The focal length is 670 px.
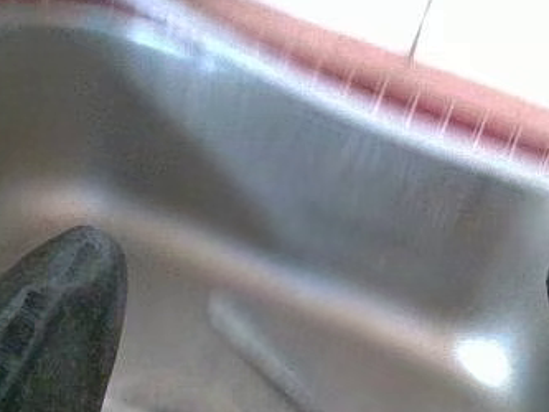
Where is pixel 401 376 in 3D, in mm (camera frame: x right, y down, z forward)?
(75, 101, 387)

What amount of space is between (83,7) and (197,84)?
0.077 m

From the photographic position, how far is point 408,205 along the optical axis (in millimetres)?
364

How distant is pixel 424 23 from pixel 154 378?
10.34 inches

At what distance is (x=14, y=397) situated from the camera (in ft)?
0.208

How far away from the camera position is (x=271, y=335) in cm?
39.7

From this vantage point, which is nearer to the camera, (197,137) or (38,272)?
(38,272)

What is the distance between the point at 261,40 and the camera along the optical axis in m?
0.372

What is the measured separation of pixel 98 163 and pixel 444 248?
8.54 inches

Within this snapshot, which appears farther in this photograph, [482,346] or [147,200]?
[147,200]

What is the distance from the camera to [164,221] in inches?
16.65

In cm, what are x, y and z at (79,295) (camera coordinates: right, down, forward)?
(-2.4, 1.1, 8.1)

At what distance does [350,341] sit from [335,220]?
2.99 inches

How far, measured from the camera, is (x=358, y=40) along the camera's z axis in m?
0.407

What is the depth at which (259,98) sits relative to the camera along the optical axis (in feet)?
1.199

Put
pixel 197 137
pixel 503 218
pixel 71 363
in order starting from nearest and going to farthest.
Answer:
pixel 71 363, pixel 503 218, pixel 197 137

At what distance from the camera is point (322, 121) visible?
0.358m

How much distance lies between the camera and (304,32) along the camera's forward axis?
0.397m

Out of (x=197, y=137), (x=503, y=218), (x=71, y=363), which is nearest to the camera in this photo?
(x=71, y=363)

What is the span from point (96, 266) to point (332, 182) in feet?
0.957

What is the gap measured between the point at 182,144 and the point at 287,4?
0.377ft

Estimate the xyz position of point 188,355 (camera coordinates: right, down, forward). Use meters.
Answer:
(-0.049, 0.086, 0.379)

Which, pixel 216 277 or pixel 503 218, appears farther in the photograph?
pixel 216 277
